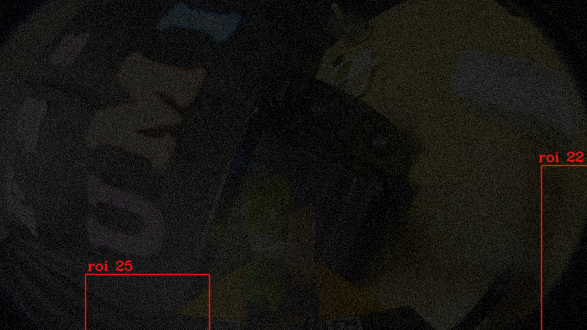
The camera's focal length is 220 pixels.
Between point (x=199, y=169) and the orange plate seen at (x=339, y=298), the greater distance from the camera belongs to point (x=199, y=169).
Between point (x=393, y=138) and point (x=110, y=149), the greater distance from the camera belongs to point (x=110, y=149).
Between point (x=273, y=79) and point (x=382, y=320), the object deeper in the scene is point (x=273, y=79).
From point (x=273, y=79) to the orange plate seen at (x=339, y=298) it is 6.6 in.
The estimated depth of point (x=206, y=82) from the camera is 22.8 in.
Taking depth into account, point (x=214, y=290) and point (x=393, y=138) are 7.4 in apart.
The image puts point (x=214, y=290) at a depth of 3.3 in.
